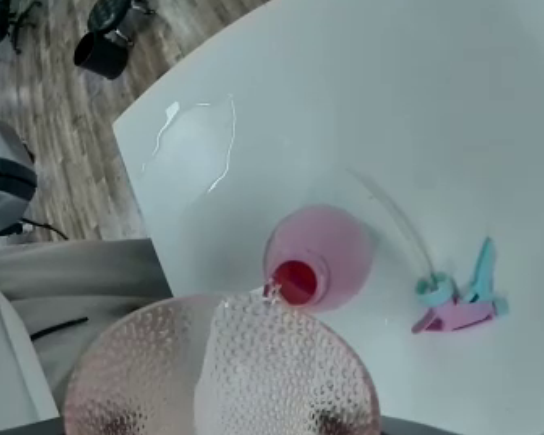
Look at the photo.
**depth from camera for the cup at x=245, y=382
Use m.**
Roughly 0.079 m

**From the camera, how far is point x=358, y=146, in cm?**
Roughly 24.1 cm

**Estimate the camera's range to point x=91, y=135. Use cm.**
Roughly 146.7 cm

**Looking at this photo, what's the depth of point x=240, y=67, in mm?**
Roughly 279 mm

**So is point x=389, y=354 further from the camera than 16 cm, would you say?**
Yes

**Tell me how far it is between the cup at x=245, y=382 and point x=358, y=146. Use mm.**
Roughly 227 mm

